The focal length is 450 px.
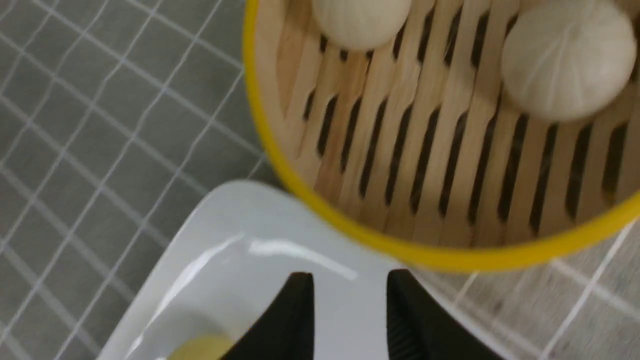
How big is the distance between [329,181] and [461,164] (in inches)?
2.85

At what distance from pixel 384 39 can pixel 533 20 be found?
7.7 centimetres

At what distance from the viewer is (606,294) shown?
230 mm

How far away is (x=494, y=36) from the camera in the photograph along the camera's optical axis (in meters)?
0.243

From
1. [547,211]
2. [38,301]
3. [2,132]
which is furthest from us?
[2,132]

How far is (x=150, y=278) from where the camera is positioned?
28.2cm

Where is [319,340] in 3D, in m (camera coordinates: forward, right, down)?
(0.264, -0.006, 0.088)

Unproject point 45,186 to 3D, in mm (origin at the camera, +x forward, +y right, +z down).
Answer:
(389, -243, -1)

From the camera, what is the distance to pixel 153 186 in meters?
0.348

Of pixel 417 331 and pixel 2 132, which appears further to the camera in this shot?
pixel 2 132

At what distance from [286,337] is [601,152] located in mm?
198

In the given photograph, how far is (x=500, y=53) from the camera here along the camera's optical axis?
241 mm

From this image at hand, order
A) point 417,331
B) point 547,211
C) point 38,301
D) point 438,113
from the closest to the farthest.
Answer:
point 417,331 < point 547,211 < point 438,113 < point 38,301

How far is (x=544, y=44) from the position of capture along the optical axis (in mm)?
230

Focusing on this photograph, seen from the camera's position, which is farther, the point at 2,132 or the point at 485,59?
the point at 2,132

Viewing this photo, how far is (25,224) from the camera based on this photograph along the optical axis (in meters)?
0.388

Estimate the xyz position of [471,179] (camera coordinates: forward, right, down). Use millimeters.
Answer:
(235, 73, -5)

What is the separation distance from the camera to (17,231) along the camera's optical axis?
38.9 centimetres

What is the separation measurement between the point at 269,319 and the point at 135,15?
38.6cm

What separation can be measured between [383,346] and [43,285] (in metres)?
0.284

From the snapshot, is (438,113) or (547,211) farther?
(438,113)

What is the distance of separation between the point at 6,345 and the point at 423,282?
34.3cm

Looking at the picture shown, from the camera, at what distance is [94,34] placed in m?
0.409
